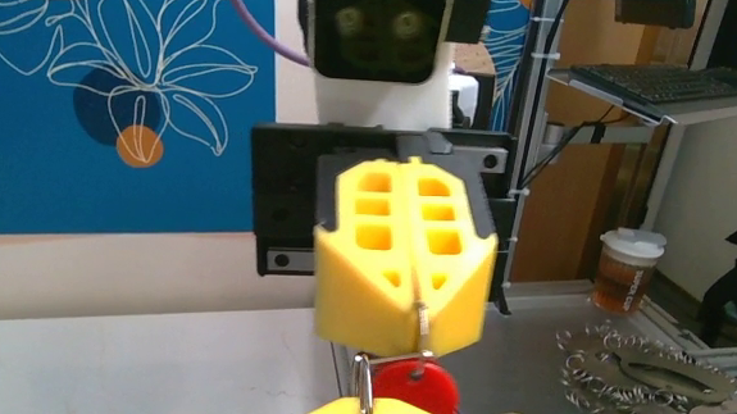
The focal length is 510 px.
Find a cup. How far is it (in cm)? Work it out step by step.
Position in the image: (632, 251)
Edge pixels: (622, 313), (635, 229)
Size in pixels = √((635 - 622)² + (313 - 229)²) = 85 px
True size ≈ 14.4 cm
Distance from the camera = focal length × true size / size in pixels = 510 × 14.4 / 85 = 86.4 cm
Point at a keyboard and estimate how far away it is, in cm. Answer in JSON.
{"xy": [651, 85], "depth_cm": 66.9}
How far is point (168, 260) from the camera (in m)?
0.78
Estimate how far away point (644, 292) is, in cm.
84.8
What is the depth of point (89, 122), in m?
0.68
